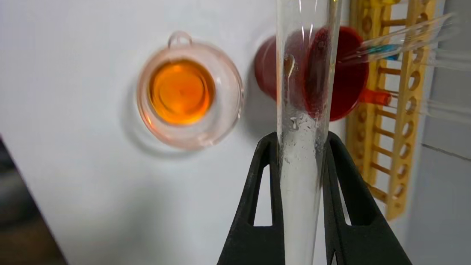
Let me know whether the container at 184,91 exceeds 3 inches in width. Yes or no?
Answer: Yes.
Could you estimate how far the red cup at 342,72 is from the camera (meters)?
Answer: About 0.279 meters.
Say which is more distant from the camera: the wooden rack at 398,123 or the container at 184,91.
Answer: The wooden rack.
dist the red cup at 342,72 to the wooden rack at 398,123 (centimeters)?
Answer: About 10.4 centimeters.
